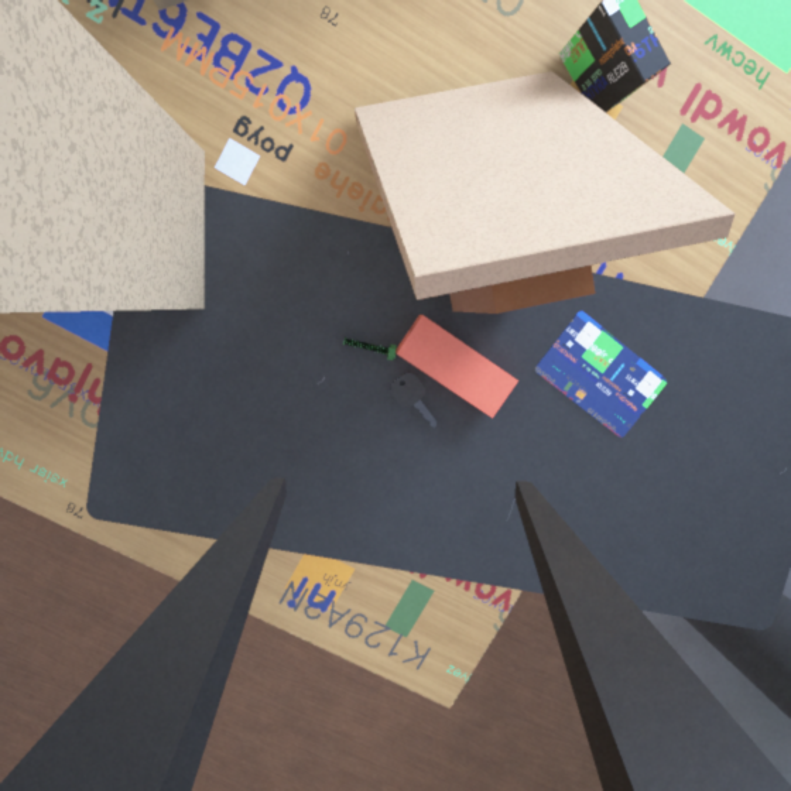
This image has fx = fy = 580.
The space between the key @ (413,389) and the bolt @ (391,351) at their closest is 0.5 in.
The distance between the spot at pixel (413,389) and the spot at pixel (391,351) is 1.3 in.
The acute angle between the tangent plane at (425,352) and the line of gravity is 90 deg.
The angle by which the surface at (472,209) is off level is 55 deg.
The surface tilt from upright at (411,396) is 89 deg.
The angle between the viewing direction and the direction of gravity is 10 deg.
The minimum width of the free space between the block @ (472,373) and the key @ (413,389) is 0.2 in.
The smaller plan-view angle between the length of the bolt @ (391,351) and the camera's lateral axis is 14 deg.
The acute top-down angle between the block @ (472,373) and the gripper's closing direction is 34 deg.
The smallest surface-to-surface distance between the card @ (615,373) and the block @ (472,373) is 0.7 in.
